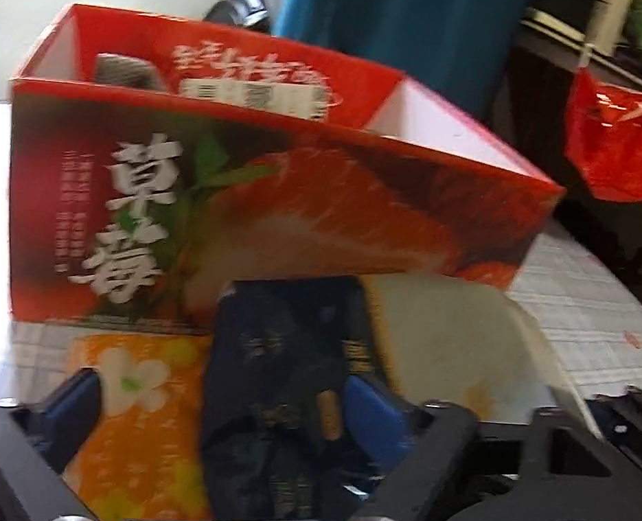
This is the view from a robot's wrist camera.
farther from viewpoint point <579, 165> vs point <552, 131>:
point <552, 131>
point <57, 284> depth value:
22.5 cm
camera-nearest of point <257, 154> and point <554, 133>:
point <257, 154>
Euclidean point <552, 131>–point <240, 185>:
84.4 cm
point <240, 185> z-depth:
22.5 cm
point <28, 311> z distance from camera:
22.9 cm
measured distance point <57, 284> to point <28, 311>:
2.5 cm
